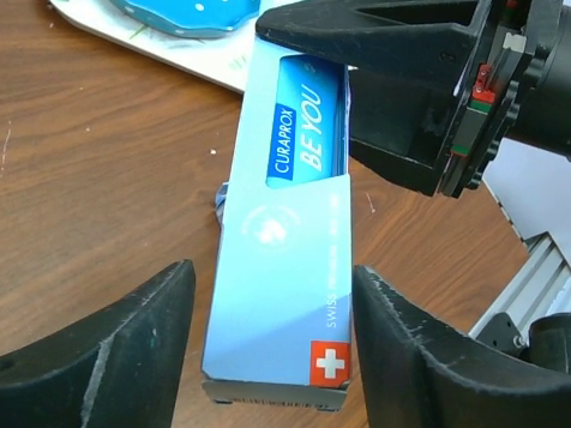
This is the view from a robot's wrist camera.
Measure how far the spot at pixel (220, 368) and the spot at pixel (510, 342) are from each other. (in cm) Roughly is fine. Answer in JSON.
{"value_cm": 49}

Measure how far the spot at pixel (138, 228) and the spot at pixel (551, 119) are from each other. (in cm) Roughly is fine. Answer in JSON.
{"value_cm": 28}

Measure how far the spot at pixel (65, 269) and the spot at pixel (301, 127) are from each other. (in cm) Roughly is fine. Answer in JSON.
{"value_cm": 23}

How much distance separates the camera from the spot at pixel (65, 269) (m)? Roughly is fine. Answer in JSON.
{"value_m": 0.32}

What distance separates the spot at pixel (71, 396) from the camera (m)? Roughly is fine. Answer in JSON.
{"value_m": 0.07}

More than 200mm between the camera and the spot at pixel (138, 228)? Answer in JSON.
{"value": true}

